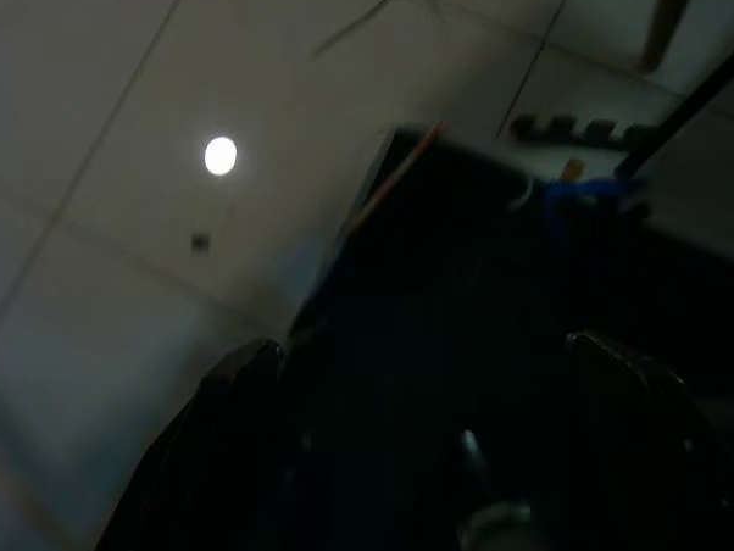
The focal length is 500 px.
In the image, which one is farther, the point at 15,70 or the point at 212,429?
the point at 15,70

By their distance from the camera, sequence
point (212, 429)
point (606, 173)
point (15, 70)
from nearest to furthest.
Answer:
1. point (212, 429)
2. point (606, 173)
3. point (15, 70)

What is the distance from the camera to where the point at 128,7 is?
2.644 feet

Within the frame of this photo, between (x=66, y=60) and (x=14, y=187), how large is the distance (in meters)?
0.224

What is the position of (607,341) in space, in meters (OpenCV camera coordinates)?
(0.049, 0.014, 0.098)

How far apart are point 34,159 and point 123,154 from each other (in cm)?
14.9

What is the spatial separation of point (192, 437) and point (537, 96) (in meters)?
0.747

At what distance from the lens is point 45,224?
76.3cm

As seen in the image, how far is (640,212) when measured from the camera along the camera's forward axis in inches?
26.35

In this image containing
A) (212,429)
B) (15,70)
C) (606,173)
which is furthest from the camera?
(15,70)

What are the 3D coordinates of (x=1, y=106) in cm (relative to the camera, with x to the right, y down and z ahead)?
(-59.3, -27.4, 80.3)

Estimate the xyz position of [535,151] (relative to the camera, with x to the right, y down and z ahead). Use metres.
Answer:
(0.241, -0.176, 0.692)

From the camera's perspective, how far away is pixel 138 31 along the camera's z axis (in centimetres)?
79.8

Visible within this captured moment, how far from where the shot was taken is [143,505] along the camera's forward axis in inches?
2.62

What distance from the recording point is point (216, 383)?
8.6cm

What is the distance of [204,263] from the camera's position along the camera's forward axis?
0.720 m

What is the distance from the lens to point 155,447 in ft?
0.258

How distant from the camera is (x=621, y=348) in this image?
3.70 inches

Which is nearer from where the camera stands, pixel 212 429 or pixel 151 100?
pixel 212 429

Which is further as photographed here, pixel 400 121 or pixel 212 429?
pixel 400 121

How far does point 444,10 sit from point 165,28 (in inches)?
17.66

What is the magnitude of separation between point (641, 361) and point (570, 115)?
2.308 feet

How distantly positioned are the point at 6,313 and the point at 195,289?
0.301m
